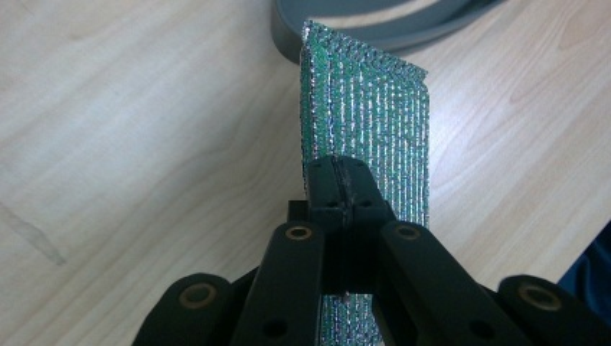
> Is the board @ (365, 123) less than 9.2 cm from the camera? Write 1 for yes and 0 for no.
0
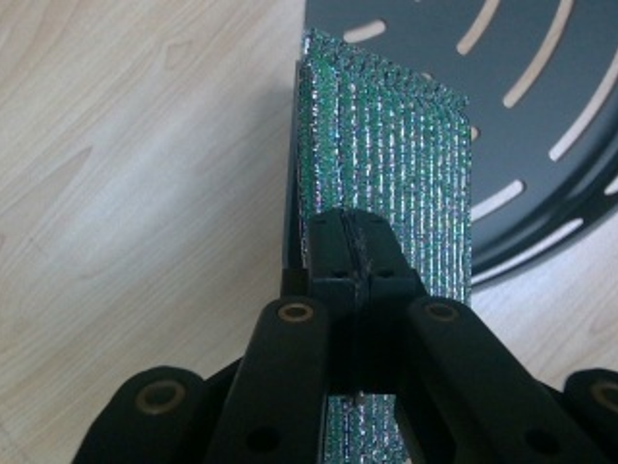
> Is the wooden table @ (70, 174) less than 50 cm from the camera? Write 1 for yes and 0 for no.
1
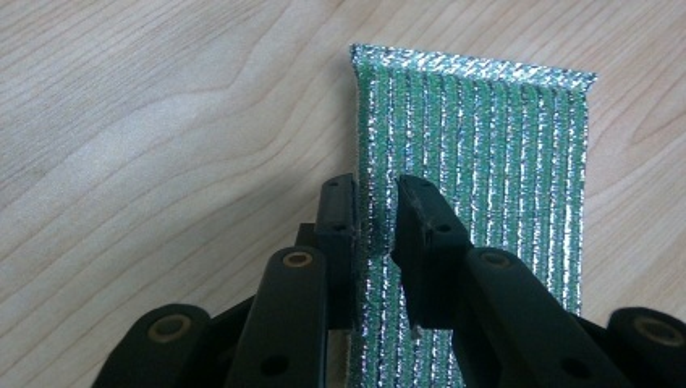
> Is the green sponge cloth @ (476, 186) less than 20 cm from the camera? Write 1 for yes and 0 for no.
1
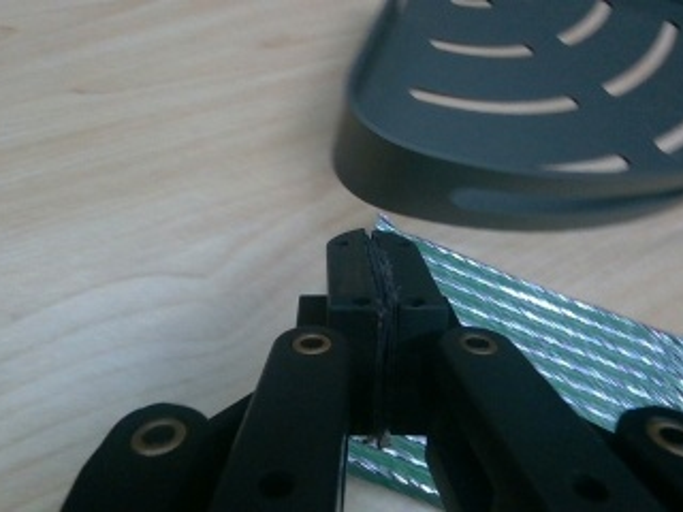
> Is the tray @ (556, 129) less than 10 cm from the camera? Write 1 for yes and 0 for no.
0
